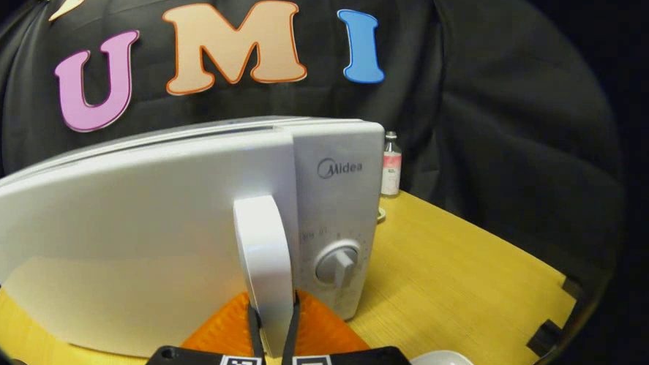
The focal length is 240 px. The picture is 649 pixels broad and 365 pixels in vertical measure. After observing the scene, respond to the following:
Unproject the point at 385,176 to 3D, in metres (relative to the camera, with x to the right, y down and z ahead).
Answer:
(0.153, -0.018, 0.573)

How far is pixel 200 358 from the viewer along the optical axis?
0.170ft

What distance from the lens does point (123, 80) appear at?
14.65 inches

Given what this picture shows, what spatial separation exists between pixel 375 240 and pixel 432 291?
0.165 meters

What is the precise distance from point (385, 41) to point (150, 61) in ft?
2.309

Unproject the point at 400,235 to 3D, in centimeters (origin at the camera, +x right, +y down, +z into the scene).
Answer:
(15.6, 11.5, 44.2)

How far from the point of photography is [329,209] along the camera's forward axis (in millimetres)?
159

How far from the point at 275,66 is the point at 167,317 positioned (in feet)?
2.037

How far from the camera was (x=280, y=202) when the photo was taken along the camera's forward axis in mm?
128

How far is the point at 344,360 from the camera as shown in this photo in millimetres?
62

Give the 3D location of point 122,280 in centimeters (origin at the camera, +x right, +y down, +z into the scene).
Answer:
(-13.1, 7.5, 9.9)

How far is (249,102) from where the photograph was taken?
0.536m

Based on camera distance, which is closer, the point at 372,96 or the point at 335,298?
the point at 335,298

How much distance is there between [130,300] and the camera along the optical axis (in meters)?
0.104

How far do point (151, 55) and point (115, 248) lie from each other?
0.591m

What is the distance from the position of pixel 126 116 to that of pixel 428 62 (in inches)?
38.76

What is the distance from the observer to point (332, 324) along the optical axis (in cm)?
9.5

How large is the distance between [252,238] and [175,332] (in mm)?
139

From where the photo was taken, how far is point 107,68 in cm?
33.7

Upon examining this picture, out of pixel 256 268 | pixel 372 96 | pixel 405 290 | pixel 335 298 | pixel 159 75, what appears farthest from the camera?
pixel 372 96

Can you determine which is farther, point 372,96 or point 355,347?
point 372,96

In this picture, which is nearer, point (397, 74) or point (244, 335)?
point (244, 335)

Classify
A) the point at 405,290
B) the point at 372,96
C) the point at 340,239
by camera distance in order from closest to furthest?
1. the point at 340,239
2. the point at 405,290
3. the point at 372,96
